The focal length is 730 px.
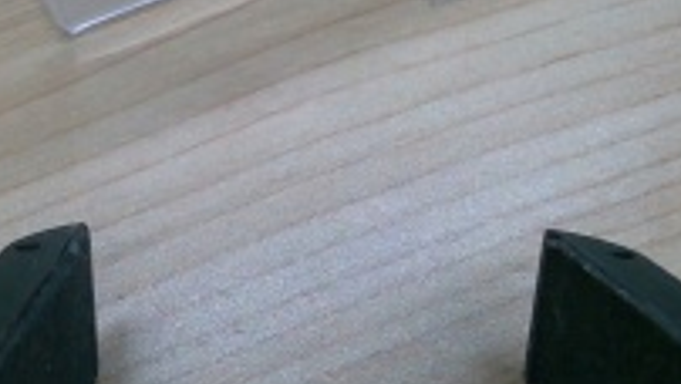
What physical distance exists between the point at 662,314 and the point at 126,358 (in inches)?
2.76

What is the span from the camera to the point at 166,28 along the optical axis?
0.140 m

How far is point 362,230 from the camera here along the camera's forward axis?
12.0cm

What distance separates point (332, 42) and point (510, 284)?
0.188 ft

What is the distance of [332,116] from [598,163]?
0.047 m

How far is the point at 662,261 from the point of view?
4.85 inches

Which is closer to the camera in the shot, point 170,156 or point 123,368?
point 123,368

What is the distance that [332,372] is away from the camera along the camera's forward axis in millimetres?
106

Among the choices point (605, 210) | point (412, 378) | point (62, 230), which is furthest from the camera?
point (605, 210)

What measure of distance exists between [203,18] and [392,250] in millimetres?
60

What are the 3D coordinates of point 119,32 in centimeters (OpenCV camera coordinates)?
(-4.3, -3.1, 13.8)

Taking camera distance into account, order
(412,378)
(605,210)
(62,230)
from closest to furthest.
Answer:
(62,230) < (412,378) < (605,210)

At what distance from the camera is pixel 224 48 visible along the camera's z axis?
13.8 cm

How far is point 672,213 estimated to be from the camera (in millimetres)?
129

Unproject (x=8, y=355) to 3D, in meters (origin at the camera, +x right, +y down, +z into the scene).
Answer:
(-0.029, 0.014, 0.060)

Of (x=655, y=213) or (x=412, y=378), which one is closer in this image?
(x=412, y=378)

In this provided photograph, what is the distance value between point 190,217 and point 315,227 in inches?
0.81

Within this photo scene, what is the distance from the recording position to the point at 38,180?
11.8 centimetres

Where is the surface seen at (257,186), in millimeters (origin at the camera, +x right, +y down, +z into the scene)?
(-14, -1, 122)

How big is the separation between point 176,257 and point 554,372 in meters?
0.058

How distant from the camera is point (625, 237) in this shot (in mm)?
125

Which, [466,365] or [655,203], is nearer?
[466,365]

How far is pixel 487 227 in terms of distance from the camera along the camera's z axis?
0.123 m
